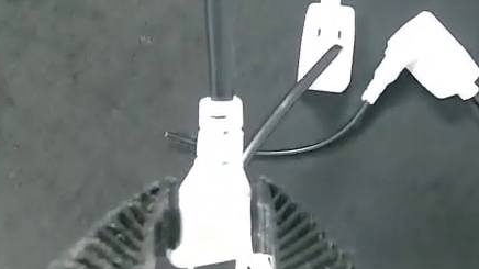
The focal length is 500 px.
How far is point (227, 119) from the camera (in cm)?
12.8
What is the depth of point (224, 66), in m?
0.124
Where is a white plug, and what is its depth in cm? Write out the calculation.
Pixel: (330, 21)
Edges: (301, 40), (354, 46)
Apparent size = sqrt((354 - 301)**2 + (46 - 40)**2) = 53 px
True size ~ 3.0 cm
Distance = focal length * true size / apparent size = 500 * 3.0 / 53 = 28.3 cm
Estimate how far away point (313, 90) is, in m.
0.297
